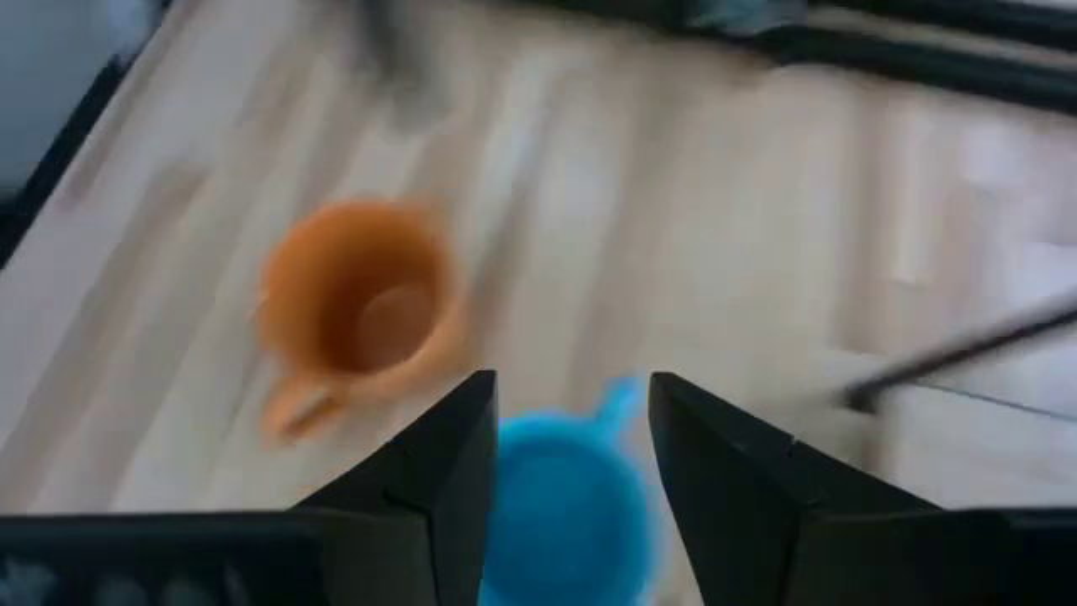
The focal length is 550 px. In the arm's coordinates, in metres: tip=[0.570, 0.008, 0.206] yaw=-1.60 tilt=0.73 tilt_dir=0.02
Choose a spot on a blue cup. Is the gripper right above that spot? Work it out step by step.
Blue cup: at (566, 504)
Going straight down, the gripper lands at: (571, 472)
Gap right in the picture ≈ -0.003 m
Gap up in the picture ≈ -0.016 m
Picture right, in the arm's axes = (cos(yaw), sin(yaw)) = (cos(-1.60), sin(-1.60)) = (-0.029, -1.000)
Picture up, in the arm's axes = (-sin(yaw), cos(yaw)) = (1.000, -0.029)
Move = gap right × picture right + gap up × picture up = -0.003 × (-0.029, -1.000) + (-0.016) × (1.000, -0.029) = (-0.016, 0.003) m
Target = tip + move = (0.570, 0.008) + (-0.016, 0.003) = (0.554, 0.011) m
Length of the move = √((-0.016)² + 0.003²) = 0.016 m
Lined up (within 0.02 m)? 0.016 < 0.02, so yes
